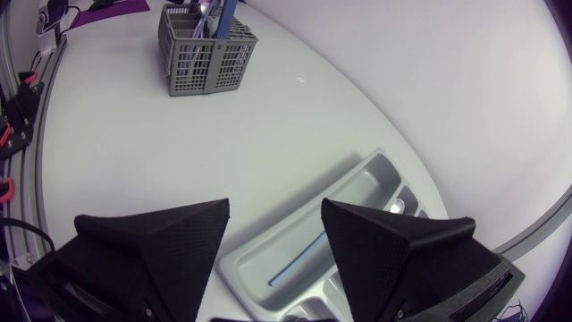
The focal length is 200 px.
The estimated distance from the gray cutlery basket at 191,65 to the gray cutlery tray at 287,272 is 33.7 cm.
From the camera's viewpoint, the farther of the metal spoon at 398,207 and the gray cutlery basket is the metal spoon.
